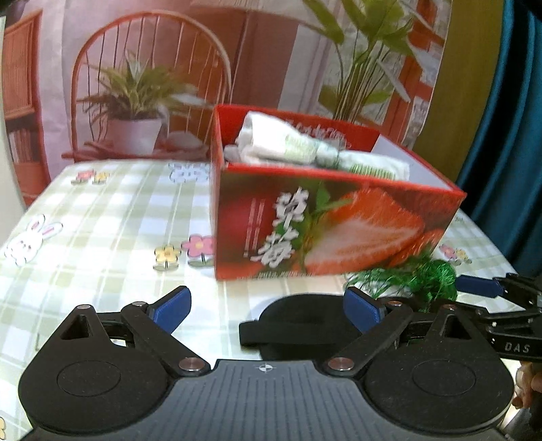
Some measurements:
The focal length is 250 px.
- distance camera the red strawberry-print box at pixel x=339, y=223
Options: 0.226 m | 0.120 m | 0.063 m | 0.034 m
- 0.226 m
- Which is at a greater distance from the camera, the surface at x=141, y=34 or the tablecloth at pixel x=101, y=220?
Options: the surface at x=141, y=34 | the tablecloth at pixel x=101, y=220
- the surface at x=141, y=34
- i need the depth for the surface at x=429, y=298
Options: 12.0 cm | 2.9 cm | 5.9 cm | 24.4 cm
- 24.4 cm
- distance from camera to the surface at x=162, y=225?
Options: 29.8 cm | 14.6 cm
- 29.8 cm
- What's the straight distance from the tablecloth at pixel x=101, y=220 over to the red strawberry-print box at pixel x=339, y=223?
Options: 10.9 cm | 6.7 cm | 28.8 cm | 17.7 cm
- 28.8 cm
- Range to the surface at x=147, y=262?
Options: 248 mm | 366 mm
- 248 mm
